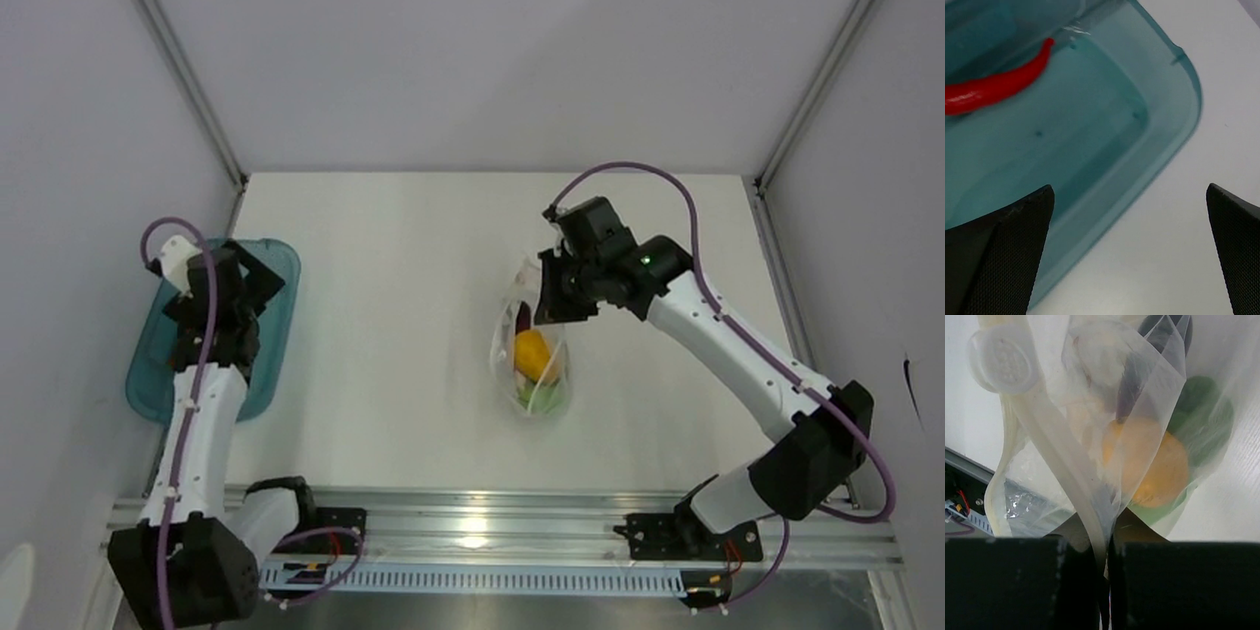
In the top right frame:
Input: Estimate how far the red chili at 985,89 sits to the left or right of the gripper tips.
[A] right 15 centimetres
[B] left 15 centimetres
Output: B
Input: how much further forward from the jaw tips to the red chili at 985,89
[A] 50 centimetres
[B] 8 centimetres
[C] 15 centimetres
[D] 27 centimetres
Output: C
